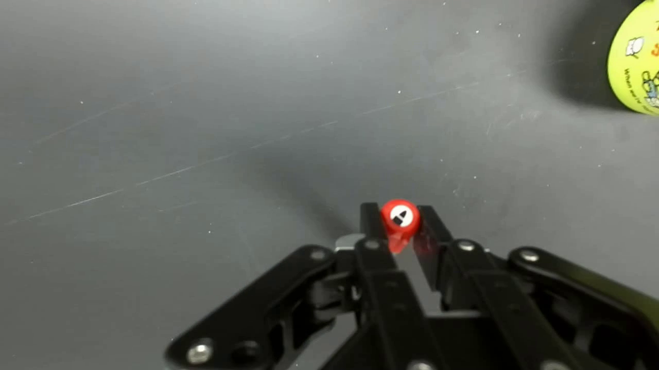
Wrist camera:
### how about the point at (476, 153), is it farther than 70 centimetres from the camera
no

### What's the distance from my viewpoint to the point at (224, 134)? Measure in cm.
Looks like 28.3 centimetres.

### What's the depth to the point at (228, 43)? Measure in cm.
It's roughly 26.4 centimetres from the lens.

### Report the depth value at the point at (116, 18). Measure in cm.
The camera is 25.9 centimetres from the point at (116, 18).

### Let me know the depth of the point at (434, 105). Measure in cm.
I'd estimate 27.6 centimetres.

